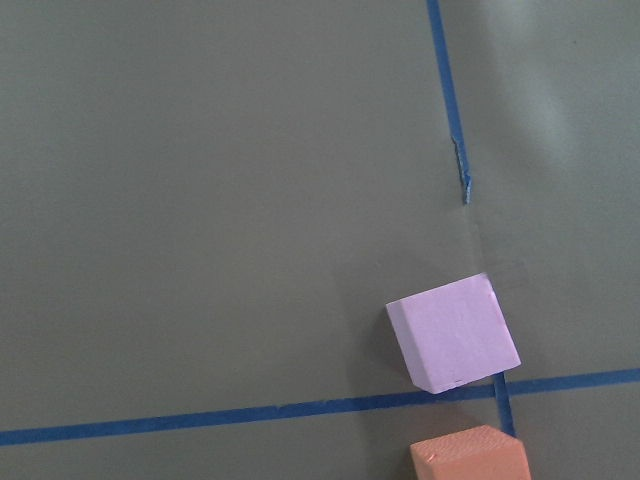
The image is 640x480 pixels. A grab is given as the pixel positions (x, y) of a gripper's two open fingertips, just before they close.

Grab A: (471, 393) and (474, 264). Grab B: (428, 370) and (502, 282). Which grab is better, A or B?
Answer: A

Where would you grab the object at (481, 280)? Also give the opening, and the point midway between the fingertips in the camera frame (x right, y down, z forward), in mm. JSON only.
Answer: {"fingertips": [[420, 275], [466, 394]], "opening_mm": 86, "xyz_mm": [86, 64, 327]}

